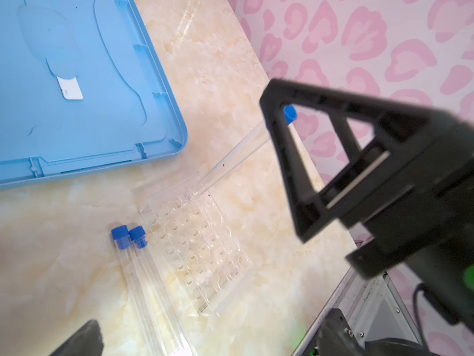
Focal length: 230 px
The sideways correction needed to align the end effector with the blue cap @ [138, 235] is 6.9 cm to the left.
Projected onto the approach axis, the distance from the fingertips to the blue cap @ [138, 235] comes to 13.5 cm.
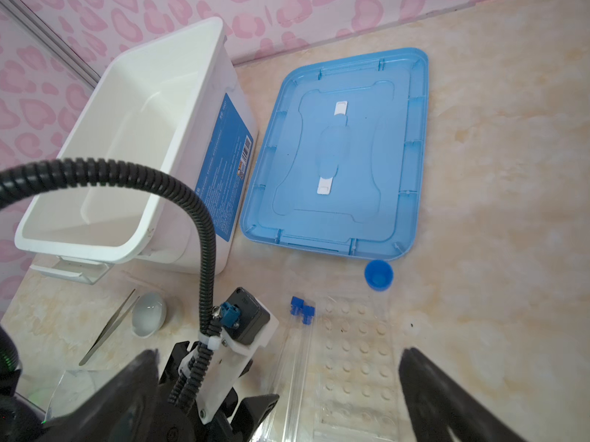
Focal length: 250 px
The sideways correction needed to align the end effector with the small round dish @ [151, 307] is 19.7 cm to the left.
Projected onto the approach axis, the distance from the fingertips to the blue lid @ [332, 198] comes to 26.7 cm.
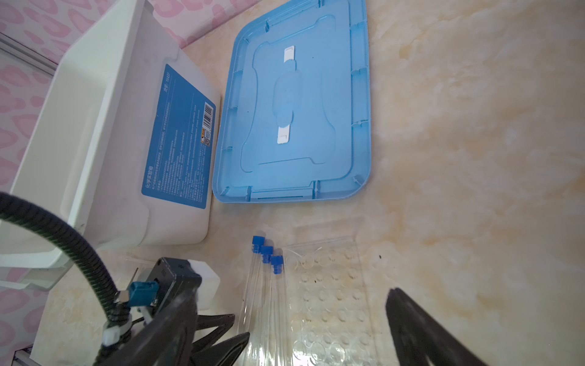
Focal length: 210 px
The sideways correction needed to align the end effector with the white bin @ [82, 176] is 18.9 cm to the left.
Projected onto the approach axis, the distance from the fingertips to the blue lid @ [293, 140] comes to 23.0 cm.
